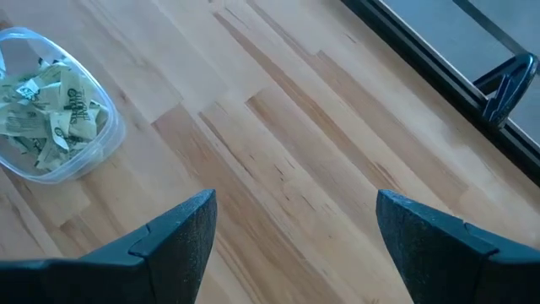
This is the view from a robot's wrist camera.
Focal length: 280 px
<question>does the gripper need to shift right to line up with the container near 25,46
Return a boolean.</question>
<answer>False</answer>
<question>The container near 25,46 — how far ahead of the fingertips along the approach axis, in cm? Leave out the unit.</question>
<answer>21.9</answer>
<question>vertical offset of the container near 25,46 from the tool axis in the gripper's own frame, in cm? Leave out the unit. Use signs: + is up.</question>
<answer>6.0</answer>
